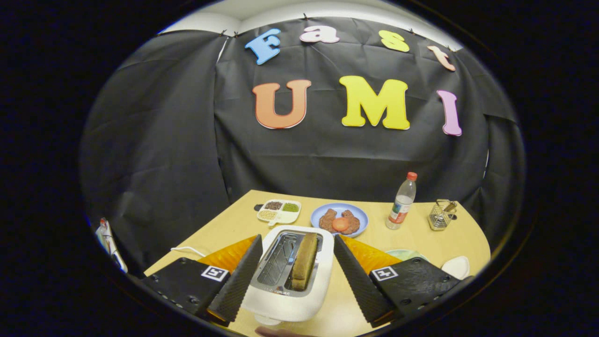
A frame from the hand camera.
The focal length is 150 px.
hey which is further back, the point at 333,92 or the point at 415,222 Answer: point at 333,92
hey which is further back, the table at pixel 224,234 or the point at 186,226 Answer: point at 186,226
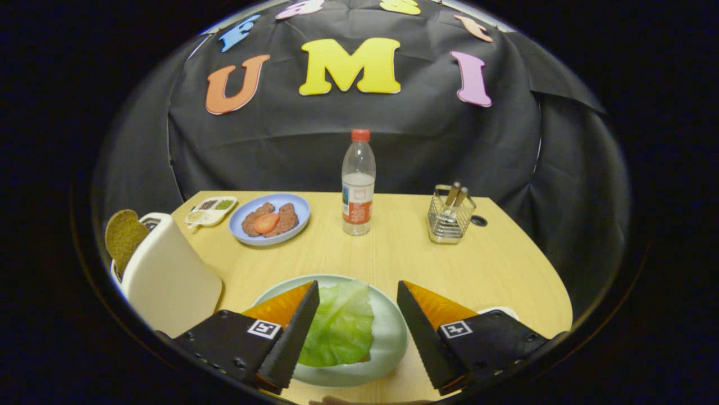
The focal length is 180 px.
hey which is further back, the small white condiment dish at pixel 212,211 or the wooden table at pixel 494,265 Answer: small white condiment dish
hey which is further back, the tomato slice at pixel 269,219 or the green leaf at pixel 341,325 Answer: tomato slice
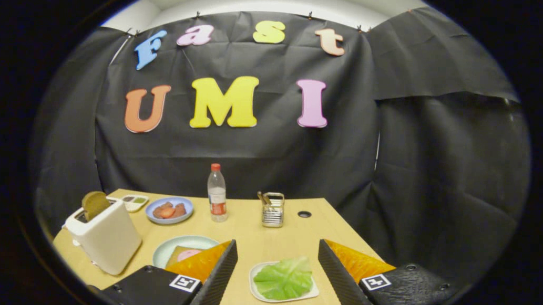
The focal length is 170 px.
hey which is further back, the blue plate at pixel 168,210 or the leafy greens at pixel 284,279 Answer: blue plate
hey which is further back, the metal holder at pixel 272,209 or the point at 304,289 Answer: metal holder at pixel 272,209
